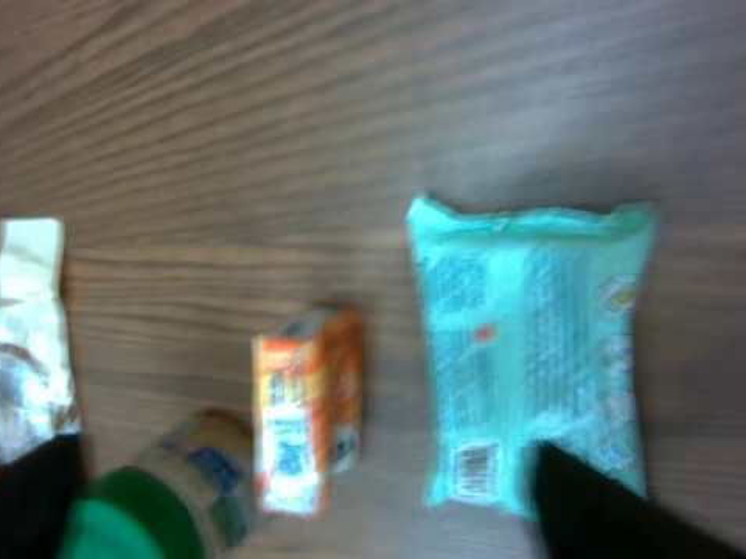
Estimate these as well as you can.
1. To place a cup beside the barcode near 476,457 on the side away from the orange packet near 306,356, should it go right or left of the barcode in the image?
right
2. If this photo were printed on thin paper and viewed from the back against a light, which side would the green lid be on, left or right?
right
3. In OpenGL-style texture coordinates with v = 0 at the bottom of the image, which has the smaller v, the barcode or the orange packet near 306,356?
the barcode
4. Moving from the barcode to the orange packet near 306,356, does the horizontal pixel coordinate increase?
no
